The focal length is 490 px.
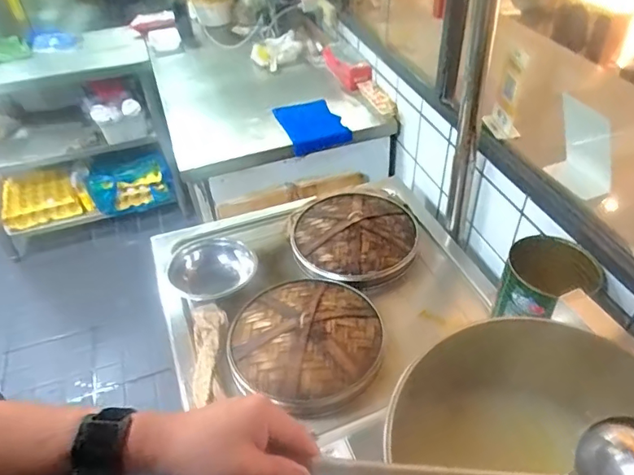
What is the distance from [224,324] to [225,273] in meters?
0.131

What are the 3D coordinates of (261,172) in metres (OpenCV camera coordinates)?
(-0.147, -0.176, 1.346)

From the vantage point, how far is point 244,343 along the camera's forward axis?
89.0 cm

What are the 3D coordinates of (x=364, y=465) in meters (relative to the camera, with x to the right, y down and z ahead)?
(0.041, 0.197, 0.425)

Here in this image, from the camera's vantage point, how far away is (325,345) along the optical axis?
851 millimetres

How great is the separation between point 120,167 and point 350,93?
3.522 feet

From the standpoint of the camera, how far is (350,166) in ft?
4.729

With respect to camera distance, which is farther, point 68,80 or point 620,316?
point 68,80

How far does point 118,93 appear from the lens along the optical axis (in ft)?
6.072

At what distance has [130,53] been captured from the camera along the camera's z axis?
6.571 ft

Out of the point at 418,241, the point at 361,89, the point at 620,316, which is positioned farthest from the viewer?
the point at 361,89

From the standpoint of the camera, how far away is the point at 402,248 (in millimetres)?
1049

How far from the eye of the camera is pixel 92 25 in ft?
7.457

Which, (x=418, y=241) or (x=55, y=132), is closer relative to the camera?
(x=418, y=241)

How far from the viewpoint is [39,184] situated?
197.1 cm

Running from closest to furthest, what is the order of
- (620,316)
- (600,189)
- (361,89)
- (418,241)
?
(620,316) → (600,189) → (418,241) → (361,89)

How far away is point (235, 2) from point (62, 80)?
80.8 cm

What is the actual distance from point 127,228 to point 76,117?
520 mm

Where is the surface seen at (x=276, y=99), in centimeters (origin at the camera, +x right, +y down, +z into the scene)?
(-12.6, -43.4, 157.0)

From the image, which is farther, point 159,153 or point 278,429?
point 159,153

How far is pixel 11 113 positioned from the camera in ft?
6.584

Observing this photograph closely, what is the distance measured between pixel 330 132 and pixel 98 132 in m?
1.072

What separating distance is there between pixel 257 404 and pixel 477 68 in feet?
2.520
